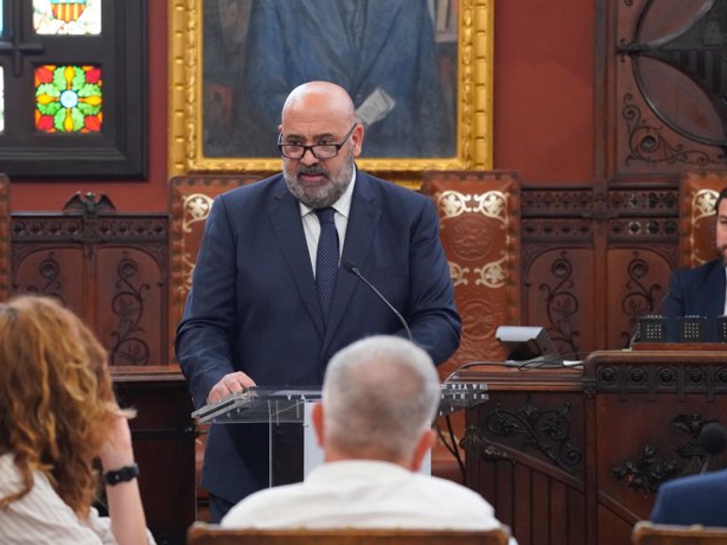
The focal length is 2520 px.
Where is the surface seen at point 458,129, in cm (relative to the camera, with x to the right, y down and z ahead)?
(47, -72, 1264)

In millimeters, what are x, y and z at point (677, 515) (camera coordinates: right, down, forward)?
(500, 388, 4018)

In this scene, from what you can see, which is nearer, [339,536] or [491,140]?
[339,536]

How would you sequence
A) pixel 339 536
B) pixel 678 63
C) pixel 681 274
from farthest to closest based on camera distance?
pixel 678 63 > pixel 681 274 > pixel 339 536

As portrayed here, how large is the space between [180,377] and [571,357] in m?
2.81

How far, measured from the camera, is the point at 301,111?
649 cm

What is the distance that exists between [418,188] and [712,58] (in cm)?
158

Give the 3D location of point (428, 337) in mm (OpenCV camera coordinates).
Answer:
(167, 166, 6470)

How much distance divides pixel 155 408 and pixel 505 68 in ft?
14.4

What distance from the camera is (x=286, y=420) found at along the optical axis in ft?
18.5

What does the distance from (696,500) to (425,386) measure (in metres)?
0.54

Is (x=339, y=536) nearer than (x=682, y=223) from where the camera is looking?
Yes

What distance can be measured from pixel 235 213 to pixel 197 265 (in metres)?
0.17

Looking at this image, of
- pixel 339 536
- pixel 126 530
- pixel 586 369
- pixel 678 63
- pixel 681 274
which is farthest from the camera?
pixel 678 63

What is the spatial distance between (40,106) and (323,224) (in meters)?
6.43

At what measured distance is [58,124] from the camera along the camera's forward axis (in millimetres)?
12852

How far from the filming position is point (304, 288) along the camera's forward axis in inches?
255

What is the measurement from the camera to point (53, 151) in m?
12.7

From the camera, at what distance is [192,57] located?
12.8 meters

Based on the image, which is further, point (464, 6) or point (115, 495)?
point (464, 6)

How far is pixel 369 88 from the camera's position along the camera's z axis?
41.7 feet

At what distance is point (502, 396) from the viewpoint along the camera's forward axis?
8261 mm

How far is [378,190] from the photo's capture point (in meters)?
6.80
